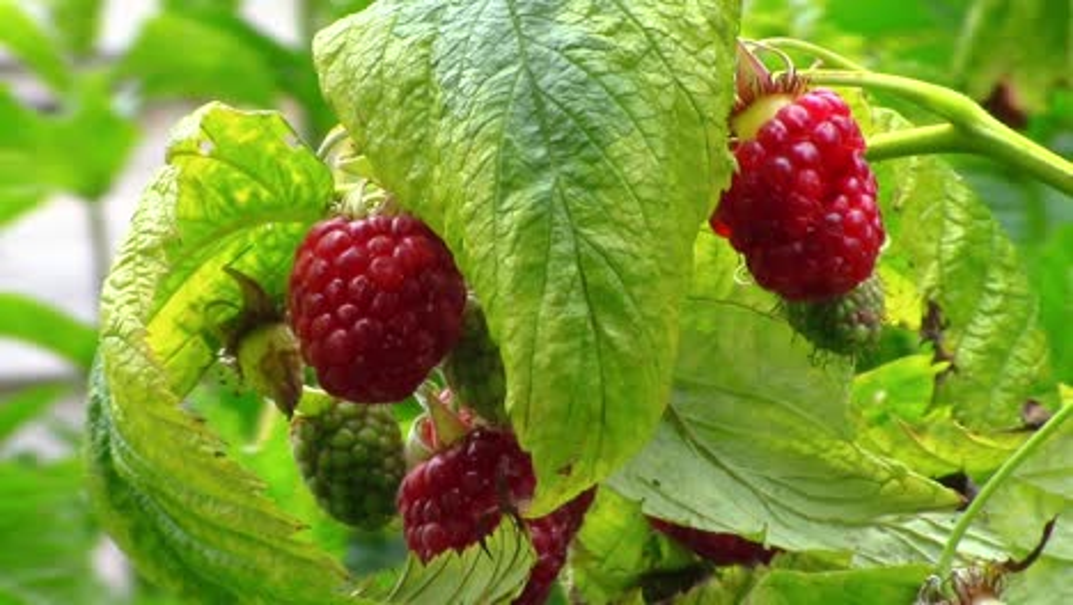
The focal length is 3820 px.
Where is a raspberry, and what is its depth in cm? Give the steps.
Position in the image: (801, 195)
Opposite edges: (787, 85), (815, 299)
Size in pixels = √((815 − 787)² + (299 − 85)²) = 216 px
Real size ≈ 2.2 cm
Depth = focal length × real size ÷ size in pixels = 3820 × 2.2 ÷ 216 = 38.9 cm
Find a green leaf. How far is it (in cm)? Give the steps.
Position in the image: (764, 441)
Opposite edges: (677, 381), (952, 505)
Size in pixels = √((952 − 677)² + (505 − 381)²) = 302 px
Real size ≈ 3.2 cm
Depth = focal length × real size ÷ size in pixels = 3820 × 3.2 ÷ 302 = 40.5 cm
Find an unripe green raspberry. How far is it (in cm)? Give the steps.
Position in the image: (351, 461)
Opposite edges: (329, 406), (381, 525)
Size in pixels = √((381 − 329)² + (525 − 406)²) = 130 px
Real size ≈ 1.4 cm
Depth = focal length × real size ÷ size in pixels = 3820 × 1.4 ÷ 130 = 41.1 cm
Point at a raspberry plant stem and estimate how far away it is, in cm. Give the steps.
Position in the image: (812, 51)
Opposite edges: (762, 40), (865, 69)
Size in pixels = √((865 − 762)² + (69 − 40)²) = 107 px
Real size ≈ 1.2 cm
Depth = focal length × real size ÷ size in pixels = 3820 × 1.2 ÷ 107 = 42.8 cm
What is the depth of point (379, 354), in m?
0.391
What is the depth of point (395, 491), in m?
0.421
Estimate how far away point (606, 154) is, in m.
0.362
